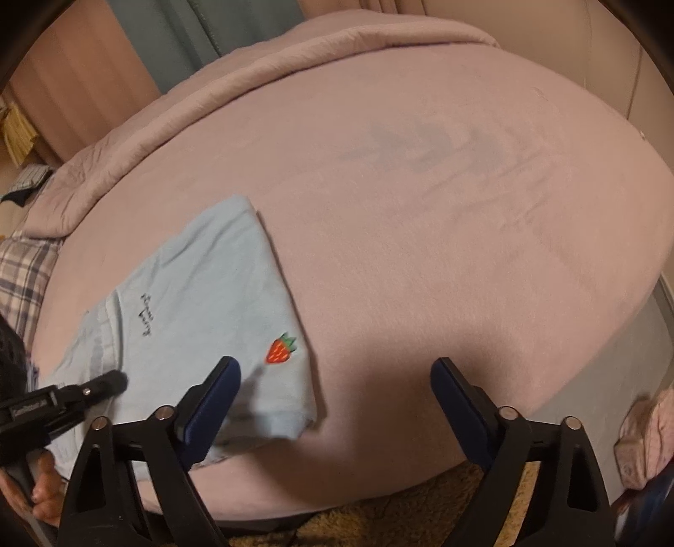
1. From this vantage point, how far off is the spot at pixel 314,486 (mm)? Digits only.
105
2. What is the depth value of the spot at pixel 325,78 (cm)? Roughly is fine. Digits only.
38
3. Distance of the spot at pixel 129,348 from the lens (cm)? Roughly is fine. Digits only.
17
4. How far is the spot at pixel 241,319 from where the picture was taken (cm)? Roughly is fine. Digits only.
15
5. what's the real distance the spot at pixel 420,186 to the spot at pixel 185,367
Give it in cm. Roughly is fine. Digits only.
21
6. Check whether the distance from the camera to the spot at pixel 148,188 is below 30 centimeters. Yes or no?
No
